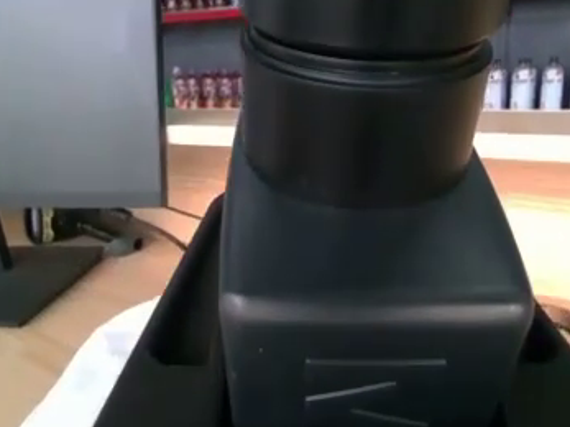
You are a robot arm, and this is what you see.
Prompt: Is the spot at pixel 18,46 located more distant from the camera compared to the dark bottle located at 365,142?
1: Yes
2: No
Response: 1

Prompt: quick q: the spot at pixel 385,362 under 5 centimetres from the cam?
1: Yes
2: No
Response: 2

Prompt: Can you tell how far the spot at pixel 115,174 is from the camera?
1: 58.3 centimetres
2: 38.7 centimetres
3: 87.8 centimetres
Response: 1

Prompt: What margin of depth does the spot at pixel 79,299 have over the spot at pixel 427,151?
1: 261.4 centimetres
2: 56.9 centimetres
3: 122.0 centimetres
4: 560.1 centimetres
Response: 2

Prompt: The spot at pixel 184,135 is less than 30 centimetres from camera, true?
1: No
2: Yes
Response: 1

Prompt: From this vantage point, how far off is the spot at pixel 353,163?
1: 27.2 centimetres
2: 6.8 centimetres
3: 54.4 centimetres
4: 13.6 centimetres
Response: 2

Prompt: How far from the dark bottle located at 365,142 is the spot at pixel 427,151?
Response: 0.9 centimetres

